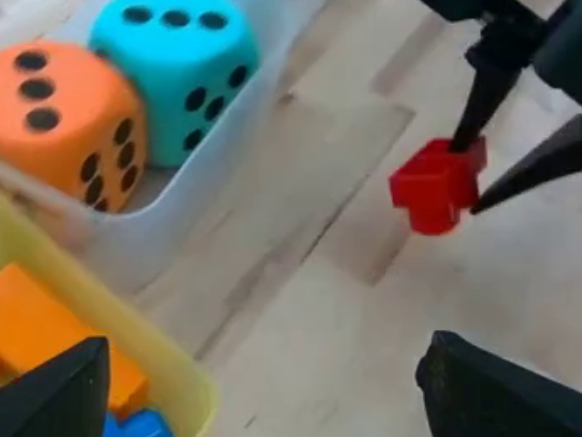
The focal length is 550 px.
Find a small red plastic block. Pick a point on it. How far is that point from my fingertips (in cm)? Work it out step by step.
Where the fingertips would meet: pixel (265, 357), depth ≈ 11.0 cm
Small red plastic block: pixel (433, 182), depth ≈ 28.9 cm
Forward = object depth - fingertip depth = 28.9 - 11.0 = 17.9 cm
Right of the fingertips ≈ 10.6 cm
Down from the fingertips ≈ -6.1 cm
Total distance = √(forward² + right² + down²) = √(17.9² + 10.6² + (-6.1)²) = 21.7 cm
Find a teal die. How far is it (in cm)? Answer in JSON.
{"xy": [173, 34], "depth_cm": 30.2}
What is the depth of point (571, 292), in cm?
33.4
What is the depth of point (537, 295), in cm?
33.1
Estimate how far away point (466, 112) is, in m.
0.288
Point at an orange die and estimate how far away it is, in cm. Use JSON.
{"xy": [46, 110], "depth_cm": 26.6}
